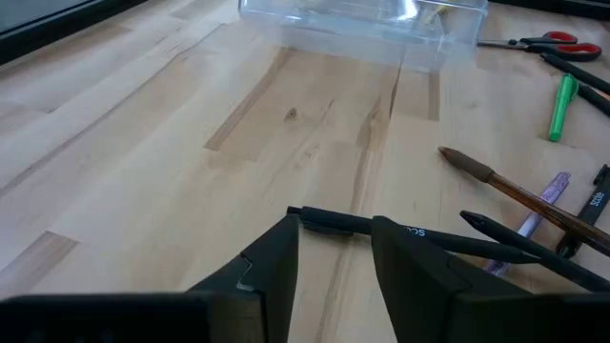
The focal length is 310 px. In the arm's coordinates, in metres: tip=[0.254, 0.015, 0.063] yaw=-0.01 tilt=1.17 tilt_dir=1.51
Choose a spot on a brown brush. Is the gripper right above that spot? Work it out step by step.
Brown brush: at (594, 237)
Where the gripper would land: (312, 313)
Offset right in the image ≈ 0.163 m
Offset up in the image ≈ 0.039 m
Image right, in the arm's axes = (cos(yaw), sin(yaw)) = (cos(-0.01), sin(-0.01)) = (1.000, -0.010)
Image up, in the arm's axes = (-sin(yaw), cos(yaw)) = (0.010, 1.000)
Move = offset right · image right + offset up · image up = 0.163 · (1.000, -0.010) + 0.039 · (0.010, 1.000) = (0.163, 0.037) m
Goal = tip + move = (0.254, 0.015) + (0.163, 0.037) = (0.417, 0.052) m
Distance to move = √(0.163² + 0.037²) = 0.167 m
Lined up (within 0.02 m)? 0.167 ≥ 0.02, so no
